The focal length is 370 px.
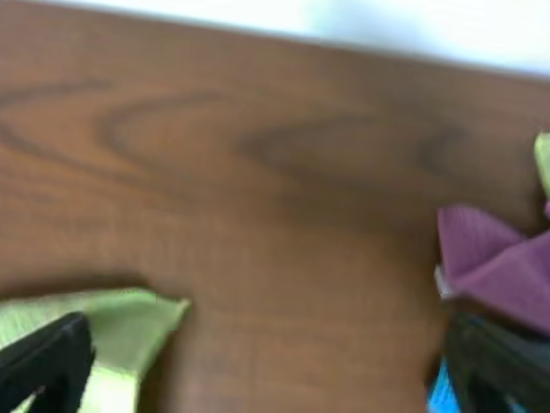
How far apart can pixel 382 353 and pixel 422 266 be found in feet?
0.221

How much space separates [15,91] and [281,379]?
10.87 inches

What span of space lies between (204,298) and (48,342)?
0.560ft

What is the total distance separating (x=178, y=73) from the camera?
28.4 cm

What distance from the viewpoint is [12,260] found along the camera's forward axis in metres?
0.234

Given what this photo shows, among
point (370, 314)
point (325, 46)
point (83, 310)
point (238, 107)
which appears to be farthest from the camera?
point (325, 46)

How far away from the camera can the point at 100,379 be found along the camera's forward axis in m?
0.218

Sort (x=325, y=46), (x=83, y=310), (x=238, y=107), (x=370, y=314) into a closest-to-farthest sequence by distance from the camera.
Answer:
(x=83, y=310)
(x=370, y=314)
(x=238, y=107)
(x=325, y=46)

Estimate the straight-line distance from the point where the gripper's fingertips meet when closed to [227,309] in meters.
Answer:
0.155

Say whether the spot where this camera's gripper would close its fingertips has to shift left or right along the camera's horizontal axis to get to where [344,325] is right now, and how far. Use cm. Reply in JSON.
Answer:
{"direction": "right", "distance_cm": 5.0}

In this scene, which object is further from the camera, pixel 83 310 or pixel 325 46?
pixel 325 46

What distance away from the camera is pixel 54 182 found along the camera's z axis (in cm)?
25.0

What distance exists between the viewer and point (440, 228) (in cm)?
27.6

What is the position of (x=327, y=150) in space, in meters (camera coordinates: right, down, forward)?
(0.039, -0.042, 0.282)

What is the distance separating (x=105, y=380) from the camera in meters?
0.218

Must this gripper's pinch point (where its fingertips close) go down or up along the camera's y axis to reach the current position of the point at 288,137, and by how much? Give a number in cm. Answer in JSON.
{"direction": "up", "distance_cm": 8.7}

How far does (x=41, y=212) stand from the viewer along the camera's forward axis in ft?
0.800

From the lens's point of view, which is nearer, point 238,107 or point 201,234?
point 201,234

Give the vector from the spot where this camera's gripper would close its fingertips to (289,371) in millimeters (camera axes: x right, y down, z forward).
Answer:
(13, 71, 143)

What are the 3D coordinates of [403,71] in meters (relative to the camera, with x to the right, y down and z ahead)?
(0.107, -0.112, 0.310)

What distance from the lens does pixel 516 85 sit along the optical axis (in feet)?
1.052

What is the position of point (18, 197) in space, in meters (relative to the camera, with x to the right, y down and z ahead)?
(-0.174, -0.006, 0.245)

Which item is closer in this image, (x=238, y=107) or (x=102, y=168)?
(x=102, y=168)

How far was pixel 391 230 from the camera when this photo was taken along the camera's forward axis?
0.892 ft

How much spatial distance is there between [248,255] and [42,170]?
0.154 meters

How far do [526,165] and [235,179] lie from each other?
231mm

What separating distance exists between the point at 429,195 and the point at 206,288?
17.7cm
